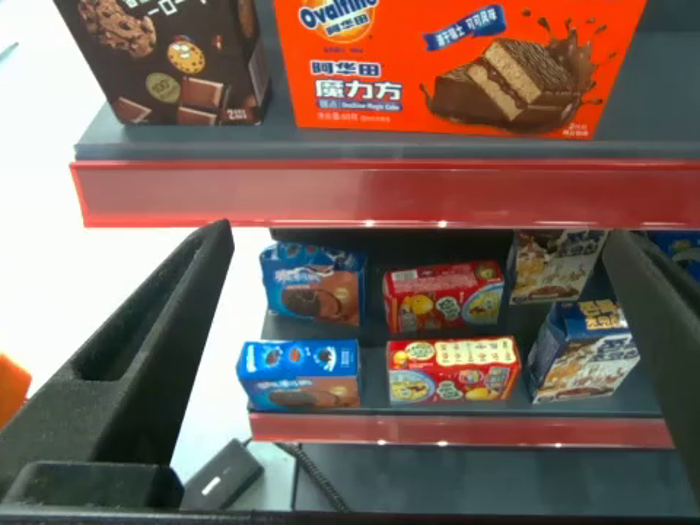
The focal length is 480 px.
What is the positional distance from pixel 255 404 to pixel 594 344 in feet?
1.35

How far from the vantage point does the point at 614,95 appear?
11.86 inches

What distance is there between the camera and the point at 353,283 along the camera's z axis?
65.3cm

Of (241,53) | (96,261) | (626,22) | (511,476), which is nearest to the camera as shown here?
(626,22)

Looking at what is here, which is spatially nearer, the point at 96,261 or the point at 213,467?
the point at 213,467

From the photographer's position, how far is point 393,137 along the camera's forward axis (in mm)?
292

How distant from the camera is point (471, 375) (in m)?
0.57

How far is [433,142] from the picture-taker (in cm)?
28.5

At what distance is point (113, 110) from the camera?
1.020 feet

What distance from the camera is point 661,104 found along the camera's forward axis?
0.29 metres

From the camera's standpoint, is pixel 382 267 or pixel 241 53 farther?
pixel 382 267

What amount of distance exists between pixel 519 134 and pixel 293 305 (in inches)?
18.60

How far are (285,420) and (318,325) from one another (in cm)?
13.9

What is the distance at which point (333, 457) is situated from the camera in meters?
1.01

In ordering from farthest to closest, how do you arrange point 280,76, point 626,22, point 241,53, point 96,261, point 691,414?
point 96,261 → point 280,76 → point 241,53 → point 626,22 → point 691,414

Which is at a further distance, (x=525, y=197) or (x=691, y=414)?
(x=525, y=197)

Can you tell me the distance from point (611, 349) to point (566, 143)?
0.33 meters

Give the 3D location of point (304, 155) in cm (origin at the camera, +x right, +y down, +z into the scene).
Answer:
(-2.7, -6.5, 29.4)

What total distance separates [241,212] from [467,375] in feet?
1.23

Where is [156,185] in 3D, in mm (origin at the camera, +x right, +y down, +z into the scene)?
(-117, -47, 302)

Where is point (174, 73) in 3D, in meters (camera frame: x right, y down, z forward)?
(-0.101, -0.109, 0.285)

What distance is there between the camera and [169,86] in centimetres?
29.3

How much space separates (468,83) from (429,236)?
44.5cm
